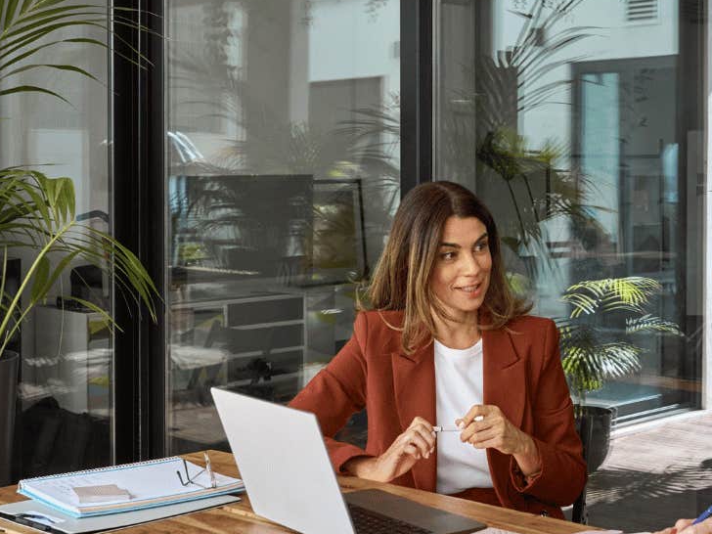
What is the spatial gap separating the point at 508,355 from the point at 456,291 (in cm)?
18

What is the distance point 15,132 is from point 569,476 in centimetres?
247

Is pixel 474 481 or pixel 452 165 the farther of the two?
pixel 452 165

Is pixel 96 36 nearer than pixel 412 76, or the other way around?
pixel 412 76

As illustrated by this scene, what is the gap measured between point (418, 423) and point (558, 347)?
680mm

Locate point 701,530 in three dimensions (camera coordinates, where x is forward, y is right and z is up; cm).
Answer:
(201, 49, -38)

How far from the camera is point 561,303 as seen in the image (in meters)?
3.66

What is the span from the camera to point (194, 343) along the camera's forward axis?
4.85m

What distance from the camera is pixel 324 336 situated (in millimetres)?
4425

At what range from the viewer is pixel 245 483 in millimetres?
2484

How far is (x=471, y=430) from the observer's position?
2659 millimetres

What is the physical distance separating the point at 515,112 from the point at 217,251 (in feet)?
4.44

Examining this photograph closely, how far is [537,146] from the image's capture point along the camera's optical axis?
3.70 m

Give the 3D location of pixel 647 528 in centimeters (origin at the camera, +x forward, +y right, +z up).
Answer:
(354, 73, -66)

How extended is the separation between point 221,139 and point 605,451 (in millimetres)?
1741

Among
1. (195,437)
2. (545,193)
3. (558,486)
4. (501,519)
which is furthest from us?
(195,437)

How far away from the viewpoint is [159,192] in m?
4.93

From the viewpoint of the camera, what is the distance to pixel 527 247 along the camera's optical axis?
3.73 meters

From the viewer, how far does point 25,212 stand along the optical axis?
411 centimetres

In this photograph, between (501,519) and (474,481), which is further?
(474,481)

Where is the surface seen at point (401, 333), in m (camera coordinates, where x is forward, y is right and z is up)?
(3.15, 0.10, -0.15)

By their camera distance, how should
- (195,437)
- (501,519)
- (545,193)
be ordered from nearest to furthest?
(501,519) → (545,193) → (195,437)

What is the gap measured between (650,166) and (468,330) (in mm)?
657
